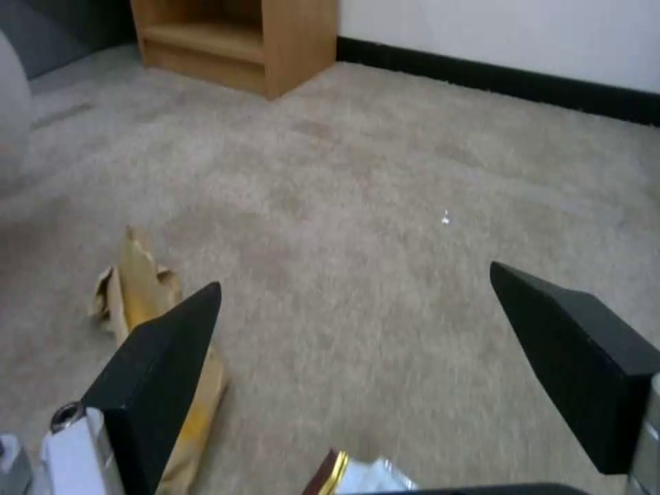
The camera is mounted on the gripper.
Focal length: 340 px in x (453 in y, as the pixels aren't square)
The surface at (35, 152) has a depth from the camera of 0.531m.
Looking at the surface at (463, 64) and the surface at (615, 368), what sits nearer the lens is the surface at (615, 368).
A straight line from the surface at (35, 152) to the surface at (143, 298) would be 0.427m long.
